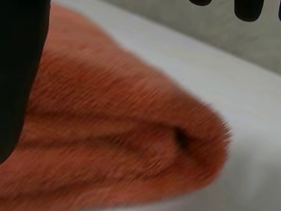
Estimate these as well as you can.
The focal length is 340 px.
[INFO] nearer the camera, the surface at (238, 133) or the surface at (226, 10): The surface at (238, 133)
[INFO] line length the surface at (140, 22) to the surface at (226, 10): 15 cm
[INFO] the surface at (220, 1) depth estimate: 56 cm
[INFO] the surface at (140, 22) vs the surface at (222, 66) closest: The surface at (222, 66)
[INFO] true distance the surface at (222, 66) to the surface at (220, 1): 15 cm
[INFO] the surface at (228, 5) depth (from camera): 55 cm
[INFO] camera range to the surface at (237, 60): 53 cm
